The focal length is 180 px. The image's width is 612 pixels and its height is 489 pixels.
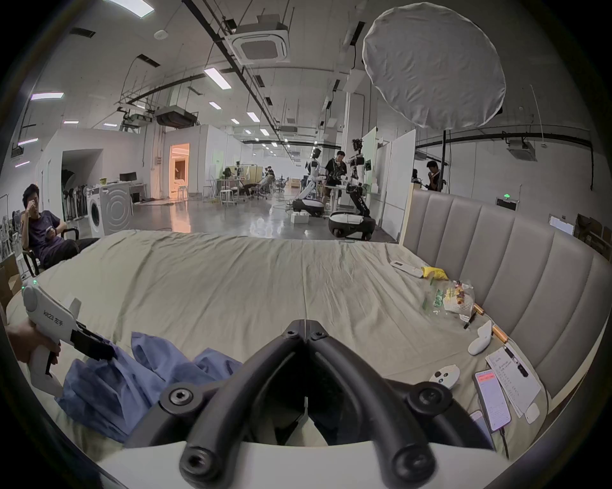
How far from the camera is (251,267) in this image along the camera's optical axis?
630mm

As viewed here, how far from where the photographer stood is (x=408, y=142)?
216.8 cm

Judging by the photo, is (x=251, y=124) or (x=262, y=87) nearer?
(x=262, y=87)

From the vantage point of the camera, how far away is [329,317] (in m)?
0.421

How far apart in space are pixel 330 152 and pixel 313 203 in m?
3.917

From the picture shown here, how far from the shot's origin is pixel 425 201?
781 mm

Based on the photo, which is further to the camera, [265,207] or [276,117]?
[276,117]

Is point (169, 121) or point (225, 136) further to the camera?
point (225, 136)

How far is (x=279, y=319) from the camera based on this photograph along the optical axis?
40.3 centimetres

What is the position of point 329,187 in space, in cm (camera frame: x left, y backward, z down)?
(-50.0, -375.4, -123.1)

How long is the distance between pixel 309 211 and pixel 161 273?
11.678 ft

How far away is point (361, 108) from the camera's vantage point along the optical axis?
15.802 ft

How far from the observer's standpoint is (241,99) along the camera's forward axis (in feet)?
17.215

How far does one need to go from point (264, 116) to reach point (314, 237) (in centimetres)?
668.4

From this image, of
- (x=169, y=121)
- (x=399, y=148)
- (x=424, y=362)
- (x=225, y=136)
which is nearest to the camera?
(x=424, y=362)

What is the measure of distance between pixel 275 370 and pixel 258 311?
0.387 meters

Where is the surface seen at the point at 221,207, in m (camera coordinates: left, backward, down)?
(2.395, -4.671, -1.054)

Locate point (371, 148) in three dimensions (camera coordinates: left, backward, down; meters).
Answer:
(-1.402, -3.362, -2.053)

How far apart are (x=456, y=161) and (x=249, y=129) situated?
322.00 inches

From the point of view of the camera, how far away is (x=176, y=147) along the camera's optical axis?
5.399 m

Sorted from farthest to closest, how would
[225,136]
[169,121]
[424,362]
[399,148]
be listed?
[225,136]
[169,121]
[399,148]
[424,362]

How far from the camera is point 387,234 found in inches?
118.64

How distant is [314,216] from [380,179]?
5.472 feet
